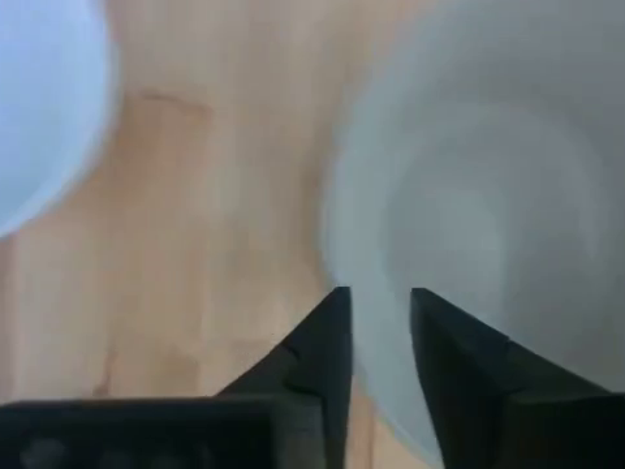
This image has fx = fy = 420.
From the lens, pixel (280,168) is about 22.4 cm away.
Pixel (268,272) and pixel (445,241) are 9.3 cm apart.
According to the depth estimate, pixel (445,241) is 20.1 cm from the camera.
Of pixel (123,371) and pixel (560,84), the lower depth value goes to pixel (560,84).
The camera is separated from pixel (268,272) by 22.8 cm.
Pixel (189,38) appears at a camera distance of 21.7 cm.
